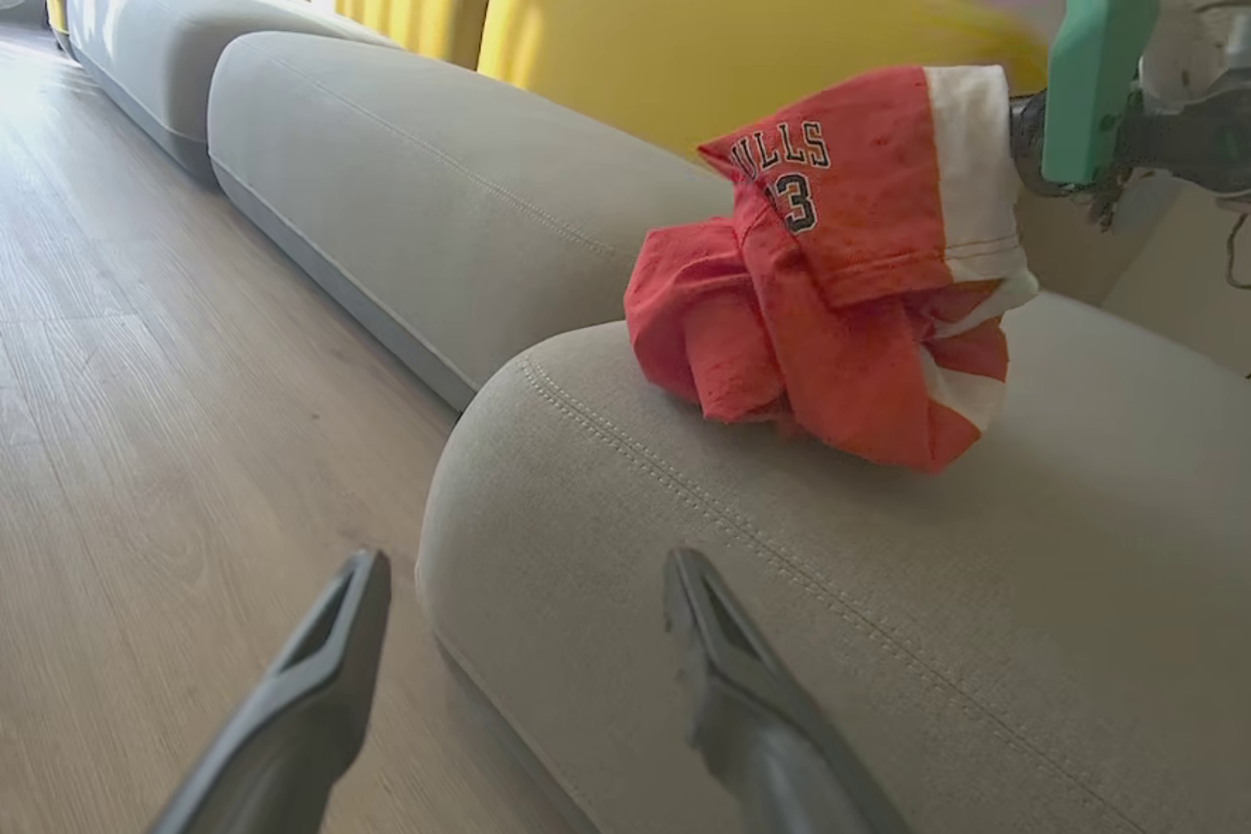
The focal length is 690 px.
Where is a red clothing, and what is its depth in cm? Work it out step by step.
Position in the image: (846, 284)
Edges: (795, 424), (887, 68)
Apparent size = √((887 - 795)² + (424 - 68)²) = 368 px
Real size ≈ 17.7 cm
Depth = focal length · real size / apparent size = 690 · 17.7 / 368 = 33.2 cm
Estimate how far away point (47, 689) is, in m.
0.56
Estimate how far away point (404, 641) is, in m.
0.67
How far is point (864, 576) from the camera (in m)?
0.33
